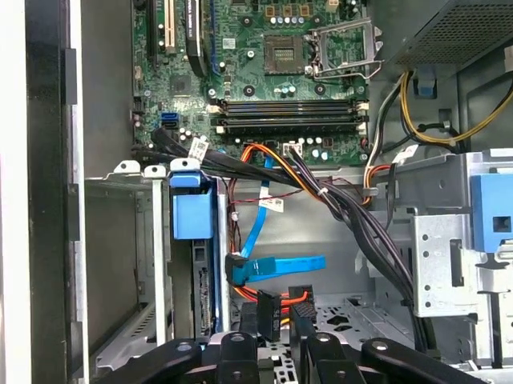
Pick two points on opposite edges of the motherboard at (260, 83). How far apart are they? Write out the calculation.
Real span: about 24.5 cm
Opposite edges: (134, 83), (366, 83)
Apparent span = 366 - 134 = 232 px
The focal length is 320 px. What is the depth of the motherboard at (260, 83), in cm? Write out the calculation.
Depth = focal length * real span / apparent span = 320 * 24.5 / 232 = 33.8 cm
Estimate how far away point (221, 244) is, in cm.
20.0
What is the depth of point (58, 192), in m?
0.17
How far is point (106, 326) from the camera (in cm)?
24.0
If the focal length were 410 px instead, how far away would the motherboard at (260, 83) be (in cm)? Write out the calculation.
Depth = focal length * real span / apparent span = 410 * 24.5 / 232 = 43.3 cm
